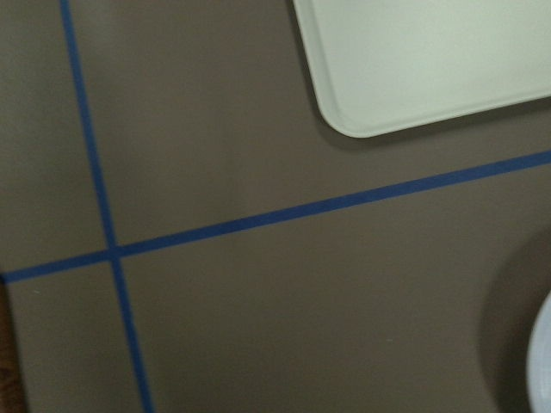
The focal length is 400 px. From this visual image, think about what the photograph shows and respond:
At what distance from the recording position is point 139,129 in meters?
0.376

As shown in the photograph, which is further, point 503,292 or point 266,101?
point 266,101

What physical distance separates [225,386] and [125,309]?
0.375ft

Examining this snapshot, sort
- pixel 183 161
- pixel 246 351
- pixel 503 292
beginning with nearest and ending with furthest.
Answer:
pixel 503 292 < pixel 246 351 < pixel 183 161

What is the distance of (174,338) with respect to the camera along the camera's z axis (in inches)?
13.97

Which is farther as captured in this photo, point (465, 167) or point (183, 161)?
point (183, 161)

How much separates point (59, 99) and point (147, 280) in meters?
0.201

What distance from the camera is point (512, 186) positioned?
317 millimetres

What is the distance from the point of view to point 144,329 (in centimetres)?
36.0

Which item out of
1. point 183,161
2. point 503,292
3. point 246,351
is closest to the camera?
point 503,292

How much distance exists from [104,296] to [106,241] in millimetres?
51

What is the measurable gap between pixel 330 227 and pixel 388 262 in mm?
56

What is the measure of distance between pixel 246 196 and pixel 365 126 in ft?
0.388

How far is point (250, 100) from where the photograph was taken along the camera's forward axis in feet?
1.180

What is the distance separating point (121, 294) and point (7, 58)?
10.70 inches

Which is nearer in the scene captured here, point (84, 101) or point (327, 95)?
point (327, 95)

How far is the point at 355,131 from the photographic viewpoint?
334 millimetres

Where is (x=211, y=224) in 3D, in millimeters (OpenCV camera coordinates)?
(-58, 14, 357)

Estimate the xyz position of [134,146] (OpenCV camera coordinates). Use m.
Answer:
(-0.132, -0.058, 0.376)

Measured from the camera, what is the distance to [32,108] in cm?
39.8

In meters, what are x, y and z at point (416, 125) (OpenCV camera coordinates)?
(0.113, -0.067, 0.322)

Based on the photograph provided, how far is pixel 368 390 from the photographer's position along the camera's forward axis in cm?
32.4

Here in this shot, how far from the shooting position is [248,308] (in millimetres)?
346
